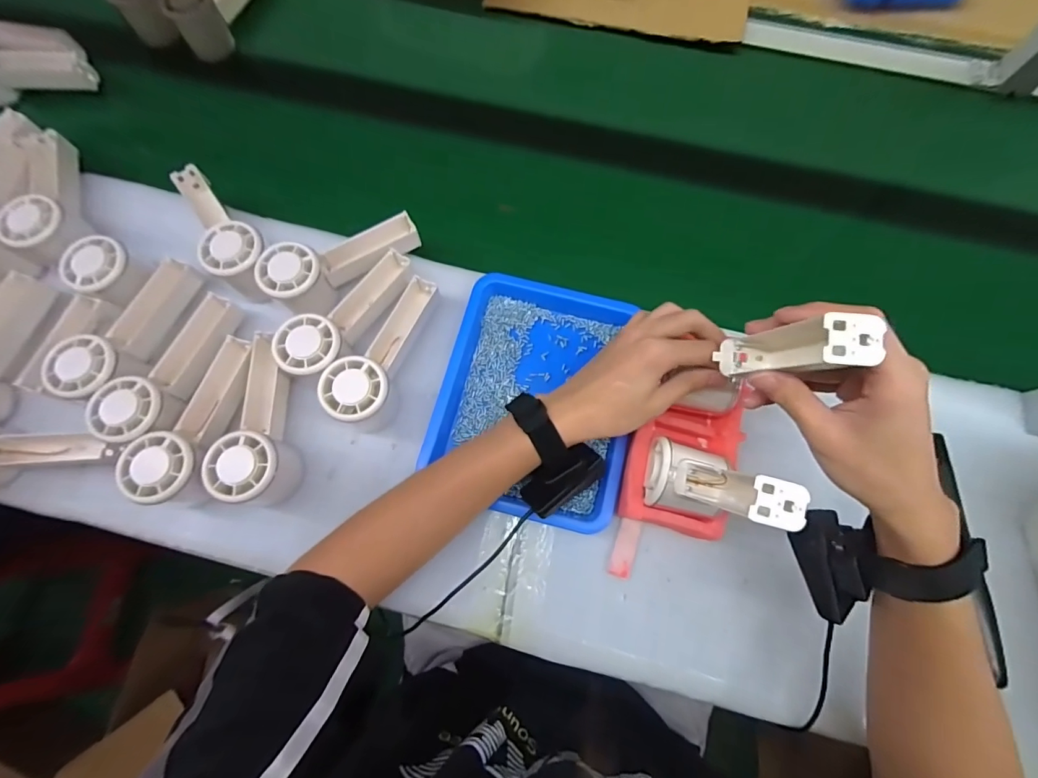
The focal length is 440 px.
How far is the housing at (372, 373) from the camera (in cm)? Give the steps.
Edges: (415, 275), (361, 429)
Actual span ≈ 15.2 cm
Span in pixels = √((415 − 361)² + (429 − 275)²) = 163 px
Distance = focal length × actual span / span in pixels = 440 × 15.2 / 163 = 41.0 cm
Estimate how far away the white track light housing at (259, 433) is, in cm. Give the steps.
Edges: (270, 337), (207, 491)
Actual span ≈ 14.9 cm
Span in pixels = √((270 − 207)² + (491 − 337)²) = 166 px
Distance = focal length × actual span / span in pixels = 440 × 14.9 / 166 = 39.5 cm
